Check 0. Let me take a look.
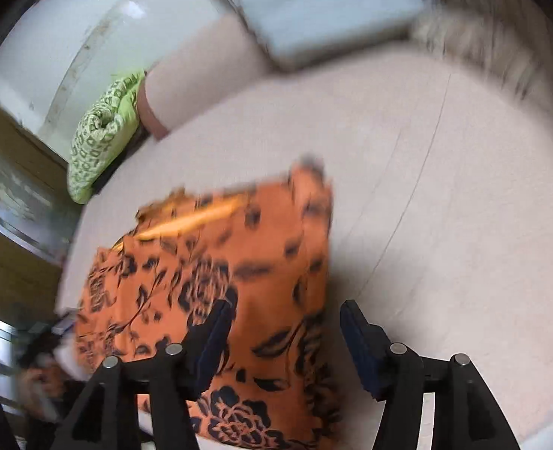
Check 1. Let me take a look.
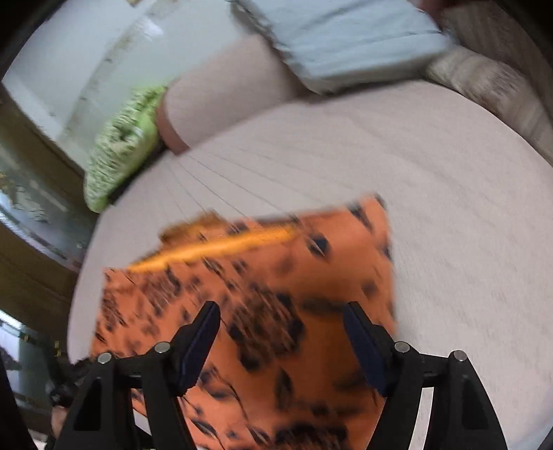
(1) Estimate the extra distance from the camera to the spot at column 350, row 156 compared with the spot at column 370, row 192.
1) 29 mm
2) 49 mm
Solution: 2
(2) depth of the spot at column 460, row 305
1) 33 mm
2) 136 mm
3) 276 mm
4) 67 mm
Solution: 2
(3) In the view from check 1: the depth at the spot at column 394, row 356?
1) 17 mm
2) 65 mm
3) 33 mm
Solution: 2
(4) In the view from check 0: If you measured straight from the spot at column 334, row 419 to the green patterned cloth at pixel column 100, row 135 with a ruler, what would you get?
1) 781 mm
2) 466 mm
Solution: 1
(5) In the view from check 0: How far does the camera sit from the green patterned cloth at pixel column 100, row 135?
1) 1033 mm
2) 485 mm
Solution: 2
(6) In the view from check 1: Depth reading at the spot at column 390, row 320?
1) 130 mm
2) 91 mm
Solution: 1
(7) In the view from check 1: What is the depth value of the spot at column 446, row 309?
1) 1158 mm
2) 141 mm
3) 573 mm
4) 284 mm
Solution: 2
